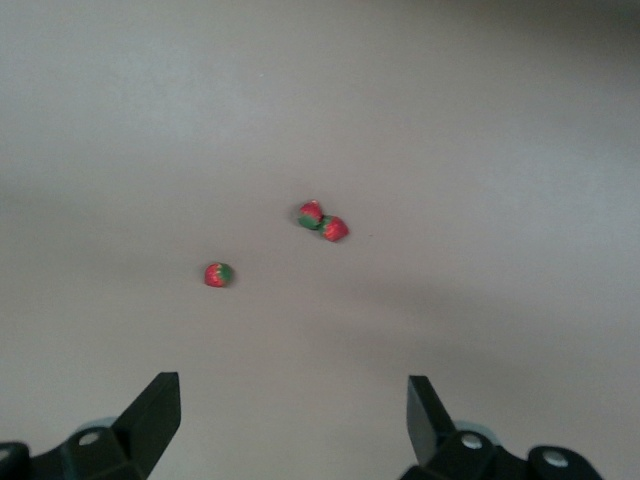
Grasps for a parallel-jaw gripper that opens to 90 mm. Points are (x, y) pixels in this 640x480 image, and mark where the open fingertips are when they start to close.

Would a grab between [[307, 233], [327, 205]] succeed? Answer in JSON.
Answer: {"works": true}

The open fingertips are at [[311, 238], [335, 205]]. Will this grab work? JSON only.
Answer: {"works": true}

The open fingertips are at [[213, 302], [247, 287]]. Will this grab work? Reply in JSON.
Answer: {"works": false, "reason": "misses"}

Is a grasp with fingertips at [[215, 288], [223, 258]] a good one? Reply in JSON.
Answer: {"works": true}

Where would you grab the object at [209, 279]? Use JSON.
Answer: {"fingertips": [[205, 259], [232, 286]]}

